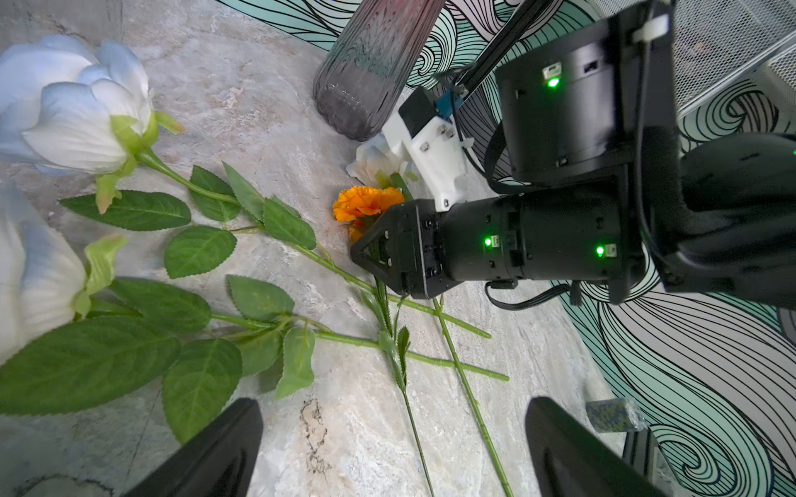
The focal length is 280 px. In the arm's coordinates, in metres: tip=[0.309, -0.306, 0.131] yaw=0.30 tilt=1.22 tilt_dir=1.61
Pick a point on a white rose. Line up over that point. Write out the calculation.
White rose: at (64, 88)
Spot straight below the gripper: (279, 447)
Gap right in the picture ~ -0.160 m
Gap up in the picture ~ 0.127 m
Picture right, in the arm's axes = (cos(yaw), sin(yaw)) = (cos(0.30), sin(0.30)) = (0.955, 0.296)
Picture up, in the arm's axes = (-sin(yaw), cos(yaw)) = (-0.296, 0.955)
Move = gap right * picture right + gap up * picture up = -0.160 * (0.955, 0.296) + 0.127 * (-0.296, 0.955) = (-0.190, 0.074) m
Goal = tip + move = (0.309, -0.306) + (-0.190, 0.074) = (0.119, -0.232) m
Distance to move = sqrt((-0.190)**2 + 0.074**2) = 0.204 m
Lined up already (within 0.02 m)? 0.204 >= 0.02, so no
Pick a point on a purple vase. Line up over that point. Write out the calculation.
Purple vase: at (363, 71)
Spot straight below the gripper: (279, 447)
Gap right in the picture ~ -0.012 m, after correcting for the viewing angle (in raw pixels, the point is right of the landing spot)
Gap up in the picture ~ 0.332 m
Picture right, in the arm's axes = (cos(yaw), sin(yaw)) = (cos(0.30), sin(0.30)) = (0.955, 0.296)
Picture up, in the arm's axes = (-sin(yaw), cos(yaw)) = (-0.296, 0.955)
Move = gap right * picture right + gap up * picture up = -0.012 * (0.955, 0.296) + 0.332 * (-0.296, 0.955) = (-0.110, 0.314) m
Goal = tip + move = (0.309, -0.306) + (-0.110, 0.314) = (0.199, 0.008) m
Distance to move = sqrt((-0.110)**2 + 0.314**2) = 0.333 m
Lined up already (within 0.02 m)? 0.333 >= 0.02, so no
